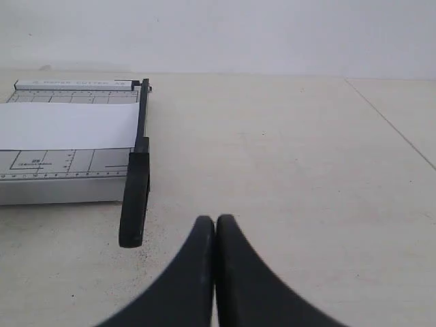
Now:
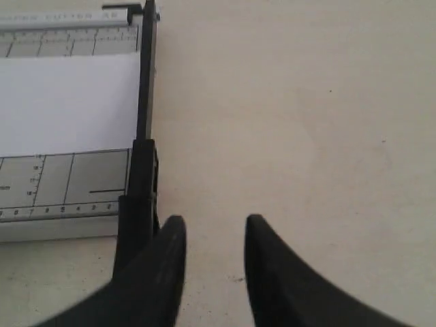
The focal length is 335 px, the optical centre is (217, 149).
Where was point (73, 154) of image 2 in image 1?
[94, 150]
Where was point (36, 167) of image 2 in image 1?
[69, 155]
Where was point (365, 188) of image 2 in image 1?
[285, 181]
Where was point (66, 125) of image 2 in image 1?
[89, 135]
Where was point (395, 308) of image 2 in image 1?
[303, 240]
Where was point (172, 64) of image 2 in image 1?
[159, 116]
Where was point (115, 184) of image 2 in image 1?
[122, 163]
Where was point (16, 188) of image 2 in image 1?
[55, 164]
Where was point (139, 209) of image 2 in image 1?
[140, 161]
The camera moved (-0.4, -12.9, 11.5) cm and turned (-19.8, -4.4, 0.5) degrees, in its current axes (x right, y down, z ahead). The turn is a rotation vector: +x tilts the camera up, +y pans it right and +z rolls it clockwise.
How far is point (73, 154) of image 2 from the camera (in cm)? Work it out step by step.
Same point in image 1: (94, 150)
Lens distortion: small
Without the rotation = (94, 150) rotated by (19.8, 4.4, -0.5) degrees = (116, 32)
Parallax in y = 32 - 154 = -122 px
Pixels from centre = 32 - 149 = -117 px
Depth = (focal length · move down - pixels from centre · move ahead) / parallax = (335 · (-12.9) - (-117) · 11.5) / (-122) = (-4321.5 - (-1345.5)) / (-122) = -2976 / (-122) = 24.4 cm
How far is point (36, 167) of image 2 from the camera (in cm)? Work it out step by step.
Same point in image 1: (69, 155)
Lens distortion: small
Without the rotation = (69, 155) rotated by (19.8, 4.4, -0.5) degrees = (91, 38)
Parallax in y = 38 - 167 = -129 px
Pixels from centre = 38 - 149 = -111 px
Depth = (focal length · move down - pixels from centre · move ahead) / parallax = (335 · (-12.9) - (-111) · 11.5) / (-129) = (-4321.5 - (-1276.5)) / (-129) = -3045 / (-129) = 23.6 cm
